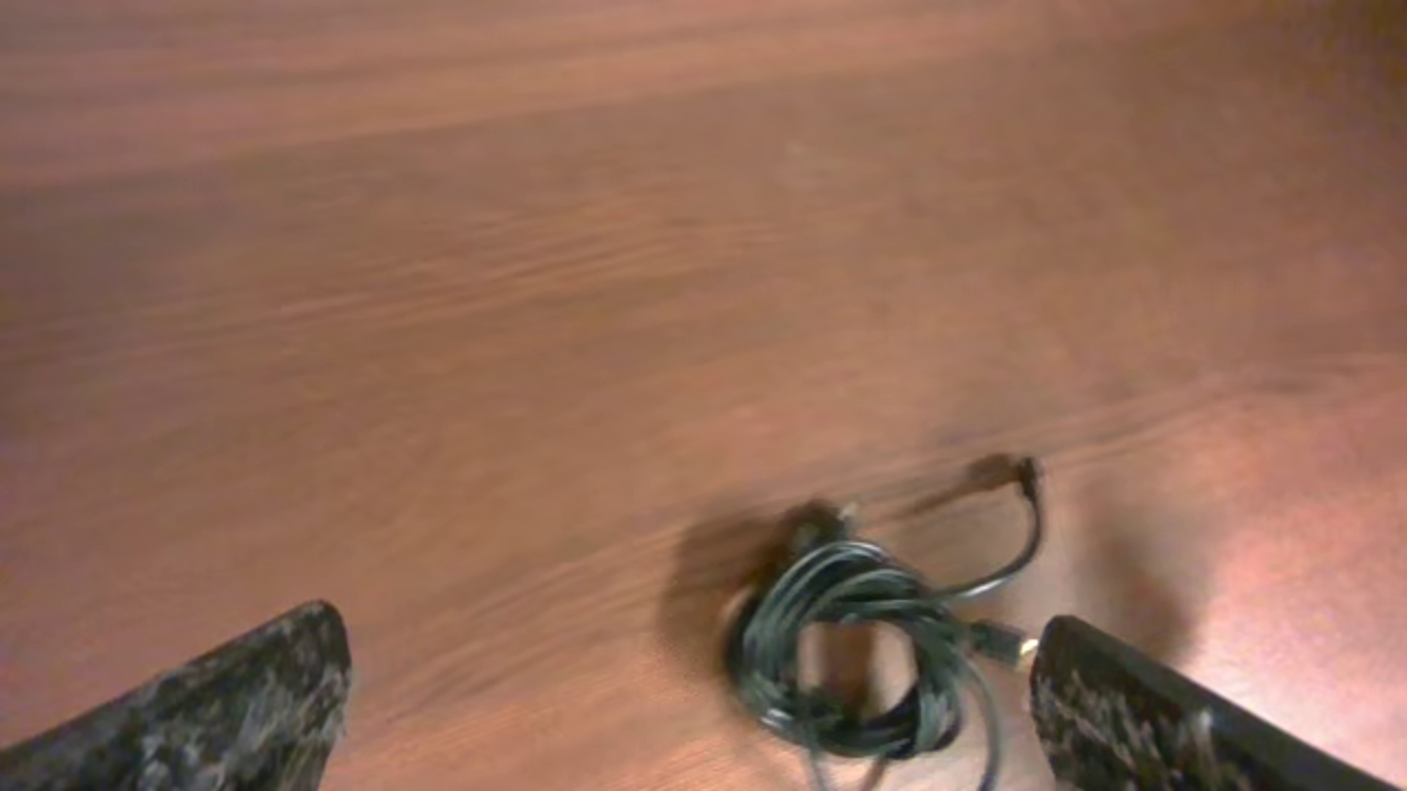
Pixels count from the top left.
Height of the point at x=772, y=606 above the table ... 3.2 cm
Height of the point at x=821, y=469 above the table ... 0.0 cm
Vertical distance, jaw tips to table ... 24.4 cm
